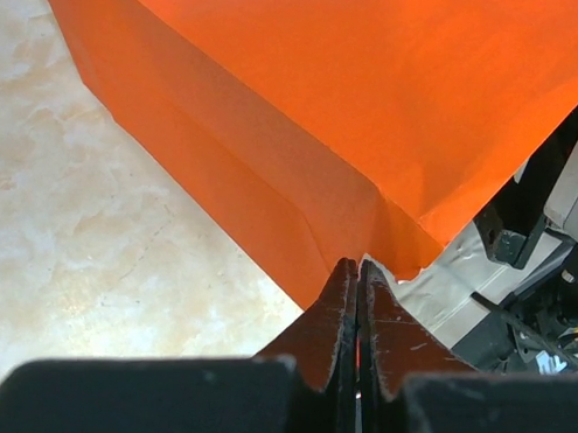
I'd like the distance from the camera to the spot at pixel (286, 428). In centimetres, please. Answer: 3.3 cm
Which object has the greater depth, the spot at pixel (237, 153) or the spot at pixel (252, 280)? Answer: the spot at pixel (252, 280)
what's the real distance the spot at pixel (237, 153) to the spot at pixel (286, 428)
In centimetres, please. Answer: 15.7 cm
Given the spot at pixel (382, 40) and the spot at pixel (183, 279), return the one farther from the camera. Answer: the spot at pixel (183, 279)
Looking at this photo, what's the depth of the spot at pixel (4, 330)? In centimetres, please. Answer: 32.3 cm
